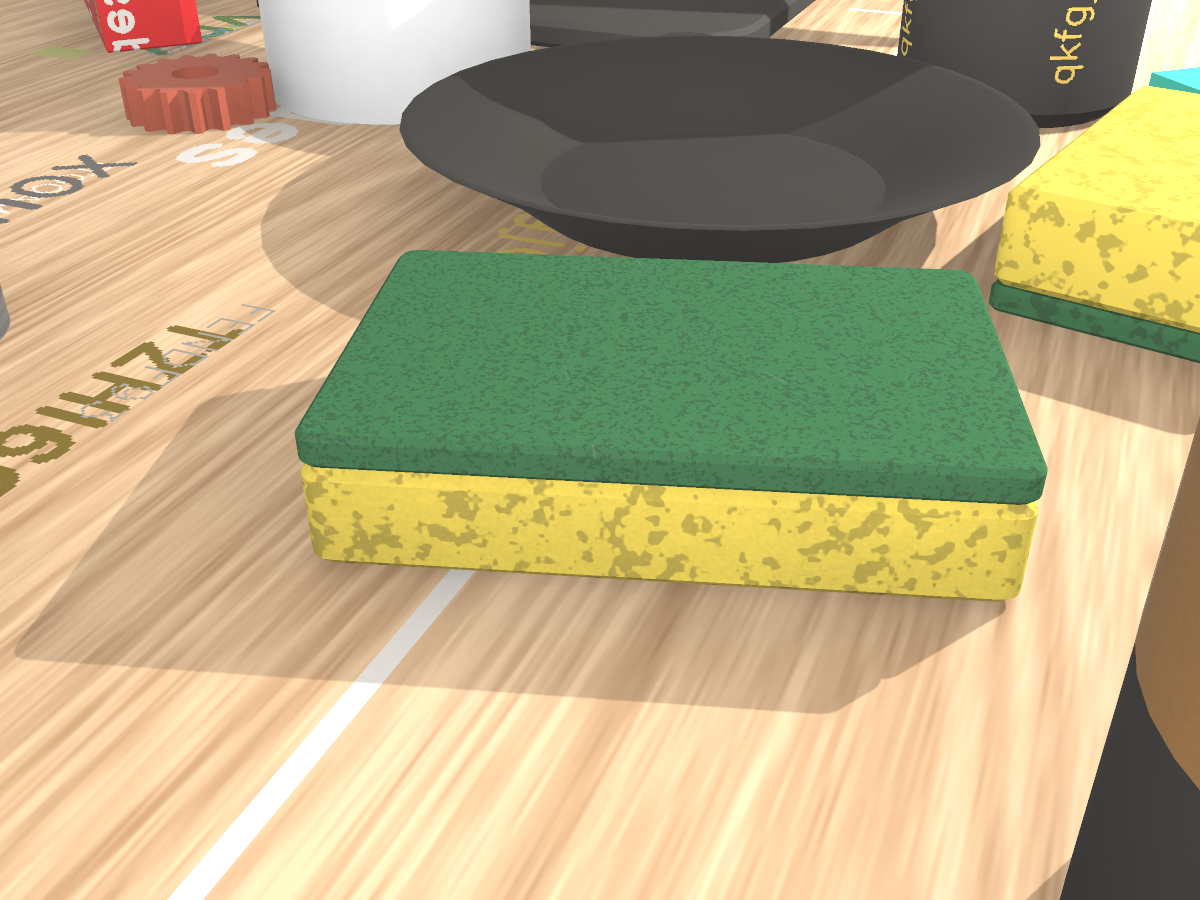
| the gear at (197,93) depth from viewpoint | 37.7 centimetres |
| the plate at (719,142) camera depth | 36.0 centimetres |
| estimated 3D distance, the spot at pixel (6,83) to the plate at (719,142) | 25.4 centimetres |
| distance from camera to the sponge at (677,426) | 18.4 centimetres |
